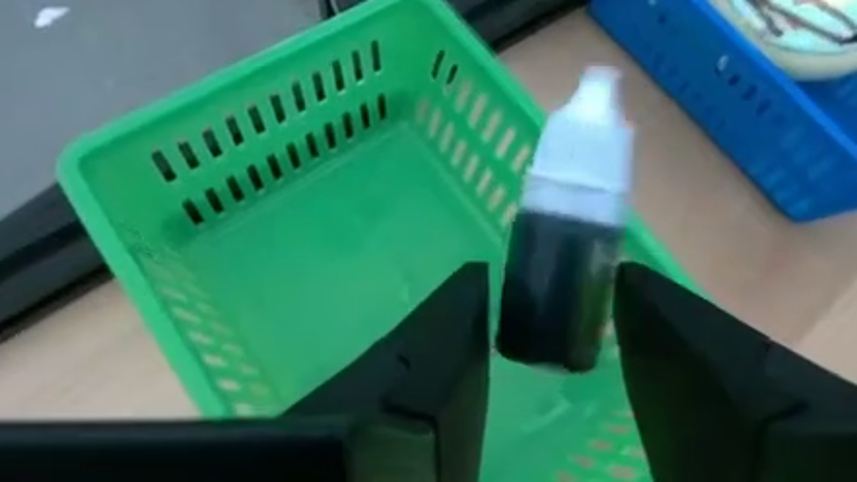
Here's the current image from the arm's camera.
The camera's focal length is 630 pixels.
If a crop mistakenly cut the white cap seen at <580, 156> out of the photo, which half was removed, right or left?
right
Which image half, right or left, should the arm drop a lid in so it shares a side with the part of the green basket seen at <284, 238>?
left
